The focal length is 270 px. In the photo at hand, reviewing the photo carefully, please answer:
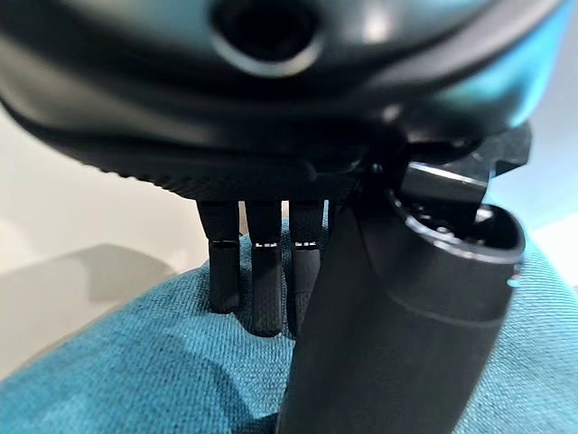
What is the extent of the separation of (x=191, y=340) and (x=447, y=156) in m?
0.108

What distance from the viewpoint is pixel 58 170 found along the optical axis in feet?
0.424

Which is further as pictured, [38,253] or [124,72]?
[38,253]

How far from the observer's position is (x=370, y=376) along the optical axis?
0.062 metres

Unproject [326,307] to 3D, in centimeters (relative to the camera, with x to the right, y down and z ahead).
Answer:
(0.6, 2.1, 7.0)

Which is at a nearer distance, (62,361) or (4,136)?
(62,361)

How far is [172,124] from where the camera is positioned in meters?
0.052

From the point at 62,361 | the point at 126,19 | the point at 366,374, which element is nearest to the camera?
the point at 126,19

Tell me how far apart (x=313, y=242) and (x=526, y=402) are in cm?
10.8

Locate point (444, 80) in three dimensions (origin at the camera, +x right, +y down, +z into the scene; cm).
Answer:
(2.4, -2.5, 4.7)

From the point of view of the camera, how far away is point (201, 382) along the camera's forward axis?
9.7 centimetres

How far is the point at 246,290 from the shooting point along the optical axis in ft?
0.434

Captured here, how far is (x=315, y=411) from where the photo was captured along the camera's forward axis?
72mm

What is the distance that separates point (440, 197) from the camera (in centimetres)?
6.1

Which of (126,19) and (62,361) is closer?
(126,19)

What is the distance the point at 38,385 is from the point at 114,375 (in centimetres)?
2.3

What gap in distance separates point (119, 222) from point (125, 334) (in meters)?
0.060

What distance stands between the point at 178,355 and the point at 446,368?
9.0cm

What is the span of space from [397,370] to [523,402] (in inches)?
3.49

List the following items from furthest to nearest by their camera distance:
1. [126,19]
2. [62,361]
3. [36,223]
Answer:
[36,223] > [62,361] > [126,19]

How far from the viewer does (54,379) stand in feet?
0.293

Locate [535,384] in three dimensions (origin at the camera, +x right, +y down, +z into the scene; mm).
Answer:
(94, 63, 109)

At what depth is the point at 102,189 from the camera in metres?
0.138
